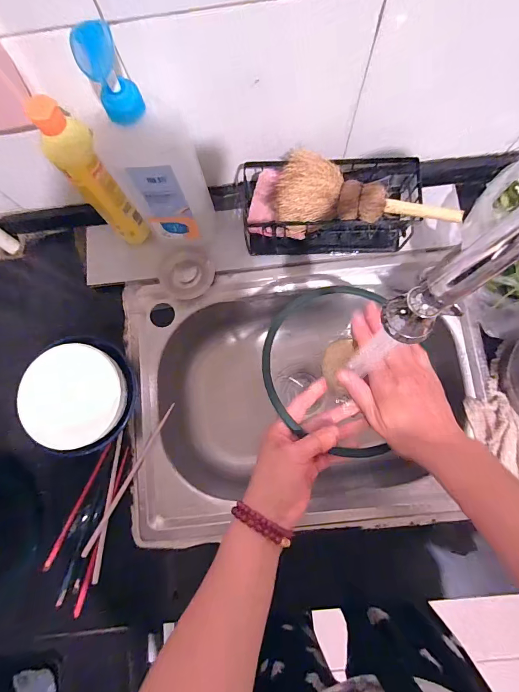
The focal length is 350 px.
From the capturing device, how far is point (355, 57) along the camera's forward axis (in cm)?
45.6

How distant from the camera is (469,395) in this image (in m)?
0.522

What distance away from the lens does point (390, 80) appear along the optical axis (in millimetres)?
518

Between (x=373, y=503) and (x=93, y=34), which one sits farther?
(x=373, y=503)

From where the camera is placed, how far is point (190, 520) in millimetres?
521

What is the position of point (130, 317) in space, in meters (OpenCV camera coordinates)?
(-0.209, -0.046, 0.566)

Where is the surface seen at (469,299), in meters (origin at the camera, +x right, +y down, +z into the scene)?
(0.321, -0.071, 0.531)

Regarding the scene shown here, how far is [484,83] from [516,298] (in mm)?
306

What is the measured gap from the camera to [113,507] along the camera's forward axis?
52.0cm

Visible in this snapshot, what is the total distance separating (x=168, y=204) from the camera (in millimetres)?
453

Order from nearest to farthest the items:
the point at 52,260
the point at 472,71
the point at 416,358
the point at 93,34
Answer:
the point at 93,34
the point at 416,358
the point at 472,71
the point at 52,260

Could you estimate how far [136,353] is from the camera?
1.836ft

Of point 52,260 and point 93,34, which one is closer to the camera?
point 93,34

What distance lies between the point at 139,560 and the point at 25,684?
23.1cm

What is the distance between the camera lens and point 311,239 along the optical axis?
0.547 metres

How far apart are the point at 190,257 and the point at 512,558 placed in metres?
0.521

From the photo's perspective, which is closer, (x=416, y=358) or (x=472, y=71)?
(x=416, y=358)

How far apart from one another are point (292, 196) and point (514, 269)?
35.5 centimetres

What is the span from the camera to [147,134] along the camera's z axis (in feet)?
1.191

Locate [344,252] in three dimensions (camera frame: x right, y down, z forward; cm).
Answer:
(13.7, -15.2, 56.4)

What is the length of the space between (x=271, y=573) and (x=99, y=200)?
48.0 centimetres

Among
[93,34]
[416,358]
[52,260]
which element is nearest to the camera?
[93,34]

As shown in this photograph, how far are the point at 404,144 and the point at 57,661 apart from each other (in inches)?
37.21
